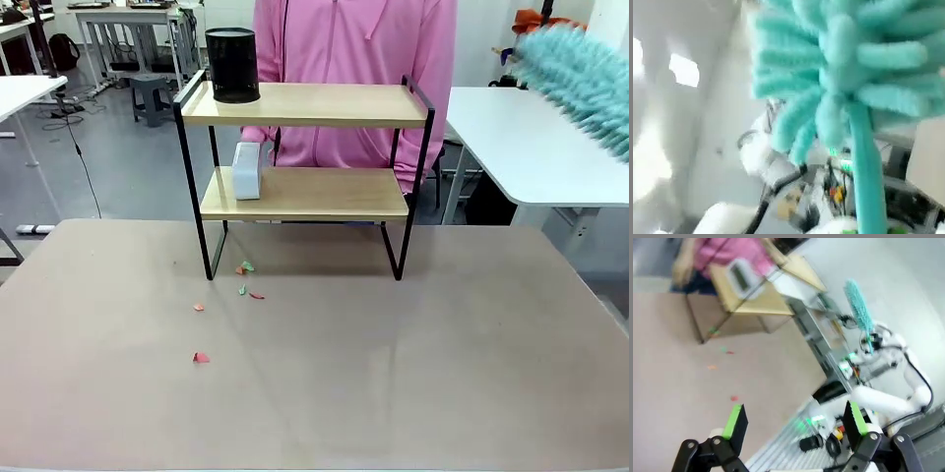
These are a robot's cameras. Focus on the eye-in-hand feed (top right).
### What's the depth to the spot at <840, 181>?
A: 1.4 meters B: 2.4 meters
B

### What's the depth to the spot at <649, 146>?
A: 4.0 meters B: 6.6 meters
A

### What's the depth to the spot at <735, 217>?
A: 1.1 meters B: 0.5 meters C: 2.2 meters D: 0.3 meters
A

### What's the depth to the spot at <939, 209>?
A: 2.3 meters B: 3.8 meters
A

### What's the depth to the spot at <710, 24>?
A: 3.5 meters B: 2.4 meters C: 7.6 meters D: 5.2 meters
D

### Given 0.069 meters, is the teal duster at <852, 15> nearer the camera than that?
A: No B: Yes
A

